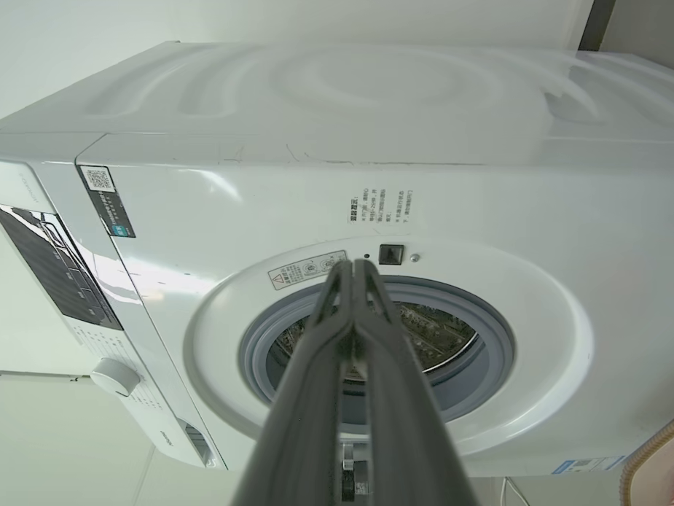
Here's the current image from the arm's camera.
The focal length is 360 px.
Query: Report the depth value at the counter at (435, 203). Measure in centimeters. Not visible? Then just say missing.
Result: missing
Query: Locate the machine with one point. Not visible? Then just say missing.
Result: (540, 195)
